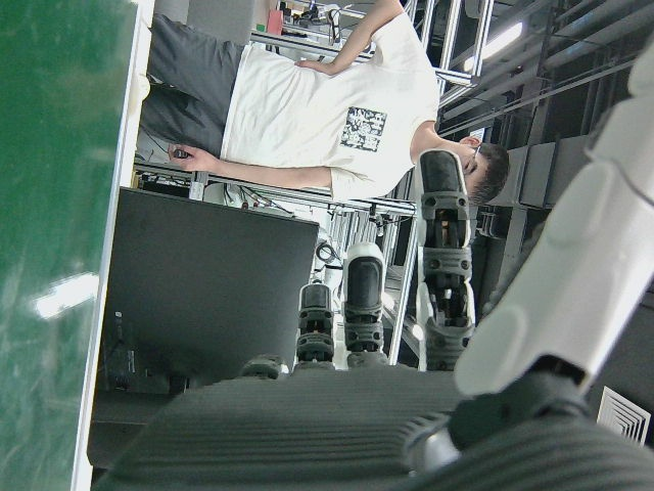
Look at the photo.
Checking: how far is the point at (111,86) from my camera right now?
Approximately 21.6 centimetres.
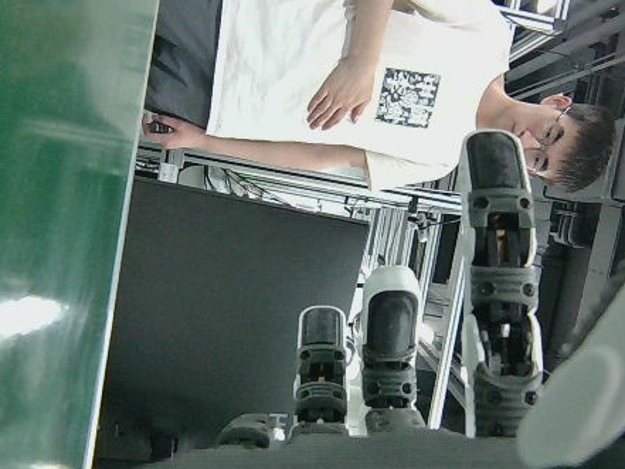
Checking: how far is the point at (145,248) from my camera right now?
Approximately 57.3 centimetres.
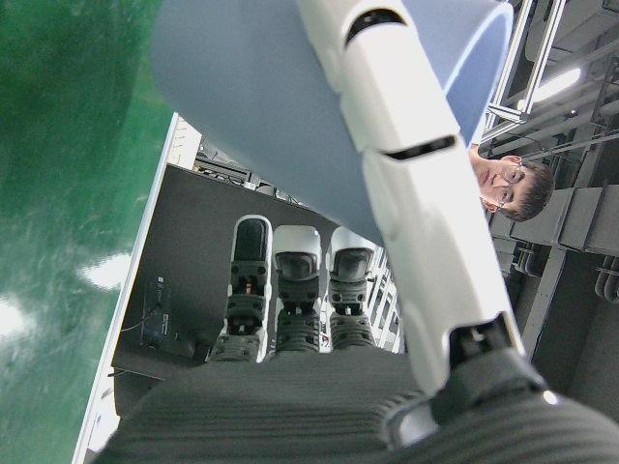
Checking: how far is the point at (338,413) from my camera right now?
Approximately 8.8 centimetres.
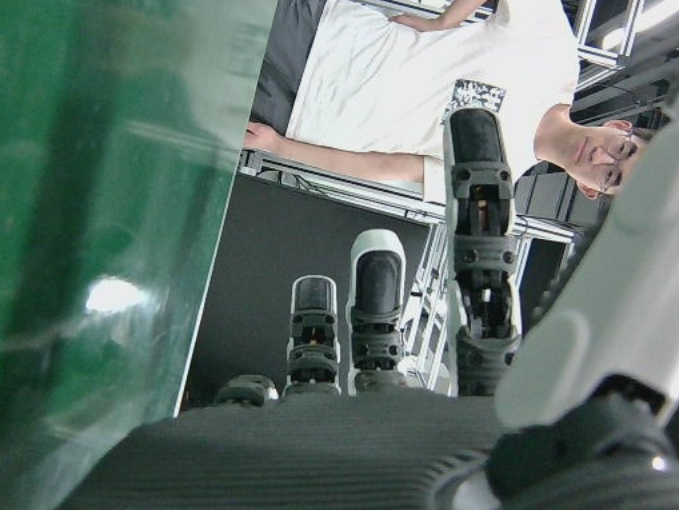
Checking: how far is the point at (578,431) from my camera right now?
Approximately 7.0 centimetres.
